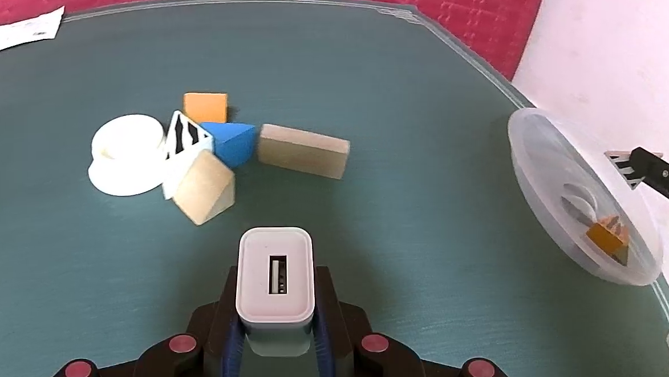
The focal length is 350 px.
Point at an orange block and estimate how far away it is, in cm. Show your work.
Pixel: (204, 107)
Opposite edges: (182, 108), (228, 108)
Size in pixels = 228 - 182 = 46 px
Real size ≈ 3.2 cm
Depth = focal length * real size / size in pixels = 350 * 3.2 / 46 = 24.3 cm
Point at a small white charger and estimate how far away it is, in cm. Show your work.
Pixel: (275, 273)
Opposite edges: (236, 291), (313, 291)
Size in pixels = 313 - 236 = 77 px
Real size ≈ 2.1 cm
Depth = focal length * real size / size in pixels = 350 * 2.1 / 77 = 9.5 cm
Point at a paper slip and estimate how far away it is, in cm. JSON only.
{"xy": [20, 37], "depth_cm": 37.0}
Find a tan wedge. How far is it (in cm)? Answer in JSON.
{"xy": [206, 185], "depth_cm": 20.4}
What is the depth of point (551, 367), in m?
0.153
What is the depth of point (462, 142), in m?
0.299
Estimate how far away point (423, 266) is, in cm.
20.2
